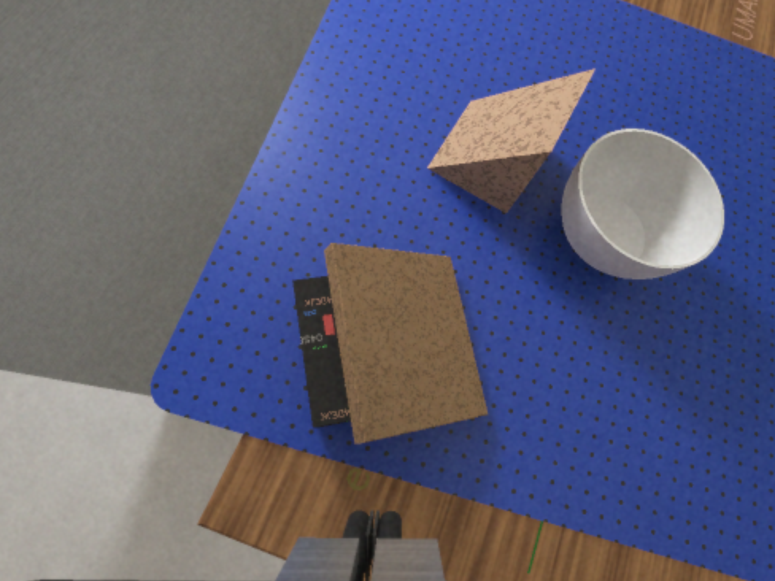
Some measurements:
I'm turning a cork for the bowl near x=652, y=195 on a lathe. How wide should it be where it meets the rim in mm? 94
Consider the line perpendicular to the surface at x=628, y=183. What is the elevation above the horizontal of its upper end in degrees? 36
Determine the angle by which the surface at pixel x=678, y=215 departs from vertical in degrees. 22
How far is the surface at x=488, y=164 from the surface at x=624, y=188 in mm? 115
